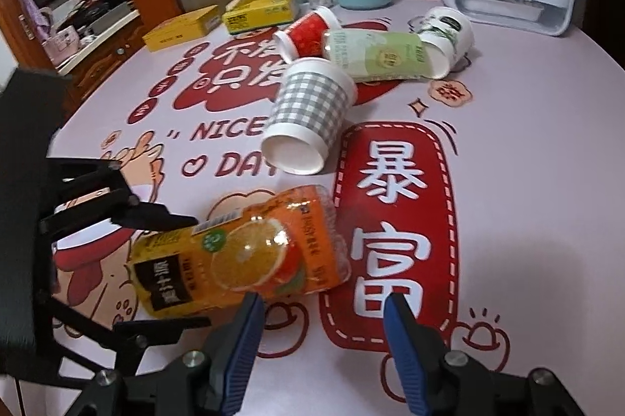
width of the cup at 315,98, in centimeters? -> 5.9
